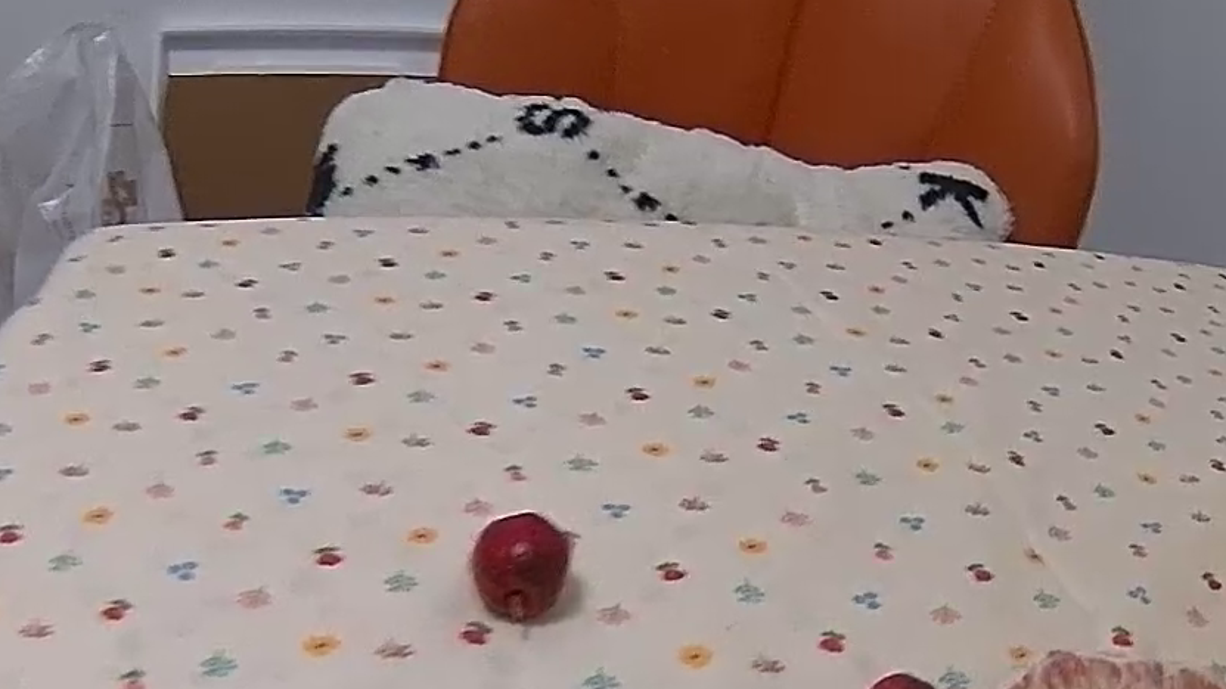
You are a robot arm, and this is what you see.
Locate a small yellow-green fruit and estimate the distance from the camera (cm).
There isn't a small yellow-green fruit in this view.
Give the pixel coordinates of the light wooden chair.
I can't answer that: there isn't a light wooden chair in the photo.
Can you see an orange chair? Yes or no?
yes
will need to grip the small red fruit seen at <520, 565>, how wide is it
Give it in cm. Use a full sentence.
For the small red fruit seen at <520, 565>, the width is 2.4 centimeters.
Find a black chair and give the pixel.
I can't answer that: there isn't a black chair in the photo.
